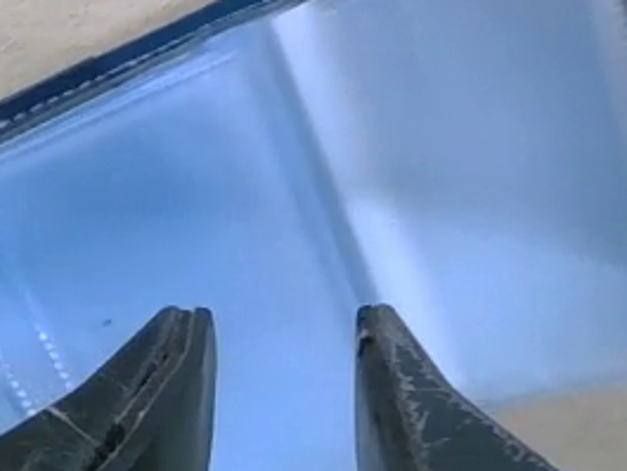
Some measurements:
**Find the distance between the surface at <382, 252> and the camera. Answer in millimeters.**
193 millimeters.

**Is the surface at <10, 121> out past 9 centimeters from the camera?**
Yes

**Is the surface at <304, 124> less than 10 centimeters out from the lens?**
No

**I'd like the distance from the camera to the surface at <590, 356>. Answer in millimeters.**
207 millimeters, roughly.

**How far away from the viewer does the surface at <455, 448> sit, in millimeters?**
It's roughly 92 millimeters from the lens.

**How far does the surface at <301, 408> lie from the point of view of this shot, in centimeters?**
The surface at <301, 408> sits about 19.9 centimeters away.

